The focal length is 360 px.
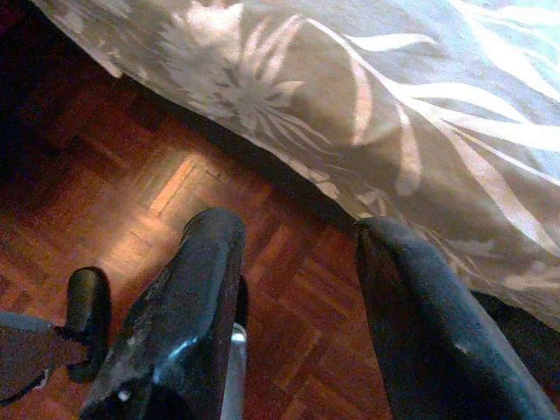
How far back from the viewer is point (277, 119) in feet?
1.051

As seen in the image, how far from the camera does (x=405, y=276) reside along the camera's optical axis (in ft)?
0.222

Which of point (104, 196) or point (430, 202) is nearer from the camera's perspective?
point (430, 202)

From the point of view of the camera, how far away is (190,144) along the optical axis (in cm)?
67.5

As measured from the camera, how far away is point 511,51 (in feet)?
0.835

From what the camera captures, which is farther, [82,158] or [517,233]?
[82,158]

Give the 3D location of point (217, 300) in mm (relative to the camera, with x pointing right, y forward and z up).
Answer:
(-10, 62, -17)

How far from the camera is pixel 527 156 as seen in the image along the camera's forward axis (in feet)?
0.828

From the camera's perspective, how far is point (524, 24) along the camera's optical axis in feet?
0.843

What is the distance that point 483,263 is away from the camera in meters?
0.315

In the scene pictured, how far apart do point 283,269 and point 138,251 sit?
0.275 m

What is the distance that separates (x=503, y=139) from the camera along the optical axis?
0.253 meters

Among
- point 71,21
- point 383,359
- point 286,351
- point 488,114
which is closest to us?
point 383,359

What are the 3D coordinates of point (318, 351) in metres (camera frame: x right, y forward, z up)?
(0.079, 0.661, -0.273)

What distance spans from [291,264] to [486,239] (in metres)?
0.413

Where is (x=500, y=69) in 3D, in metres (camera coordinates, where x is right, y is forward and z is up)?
(0.164, 0.253, 0.101)

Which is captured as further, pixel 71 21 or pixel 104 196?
pixel 104 196

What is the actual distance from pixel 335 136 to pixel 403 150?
5.6 centimetres

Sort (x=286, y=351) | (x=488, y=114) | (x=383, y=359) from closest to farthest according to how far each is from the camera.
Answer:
(x=383, y=359)
(x=488, y=114)
(x=286, y=351)

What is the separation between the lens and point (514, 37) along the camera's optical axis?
25.6cm

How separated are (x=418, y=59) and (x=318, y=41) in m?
0.075

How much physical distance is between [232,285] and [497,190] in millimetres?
262
